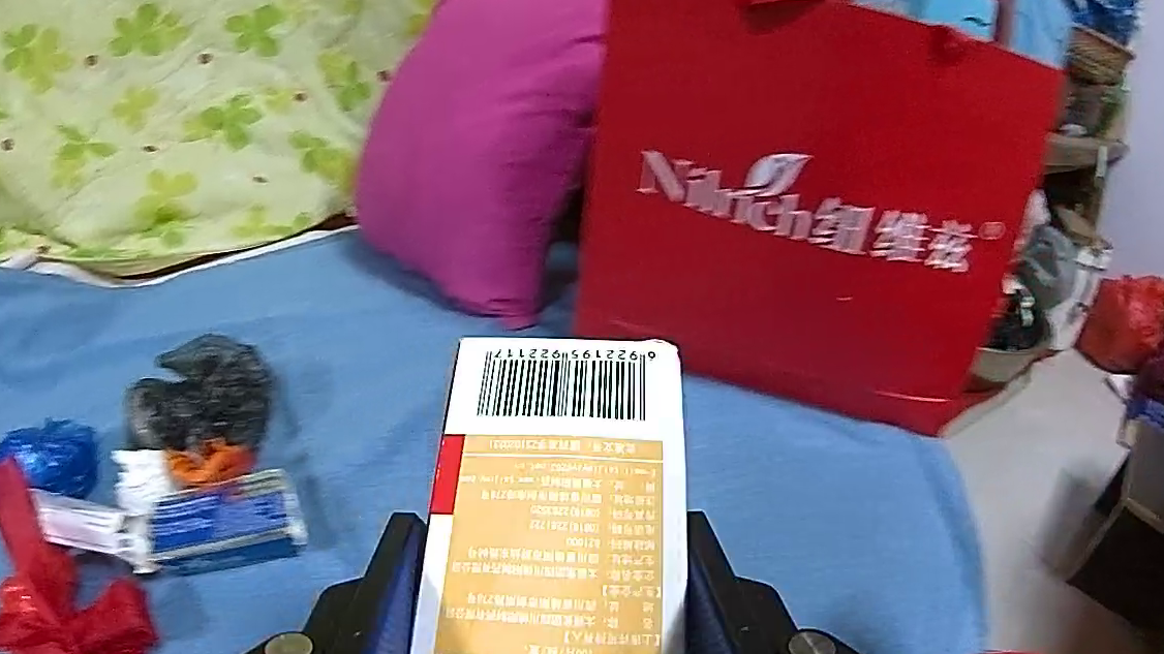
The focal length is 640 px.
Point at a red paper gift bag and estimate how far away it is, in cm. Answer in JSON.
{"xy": [802, 193], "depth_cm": 39.0}
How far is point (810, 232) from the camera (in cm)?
40.3
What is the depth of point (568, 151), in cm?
54.8
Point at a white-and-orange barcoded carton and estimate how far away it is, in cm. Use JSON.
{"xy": [558, 535], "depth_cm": 10.7}
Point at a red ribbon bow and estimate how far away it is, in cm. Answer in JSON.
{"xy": [46, 624], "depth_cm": 24.0}
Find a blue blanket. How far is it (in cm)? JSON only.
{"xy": [358, 371], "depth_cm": 51.2}
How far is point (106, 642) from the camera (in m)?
0.253
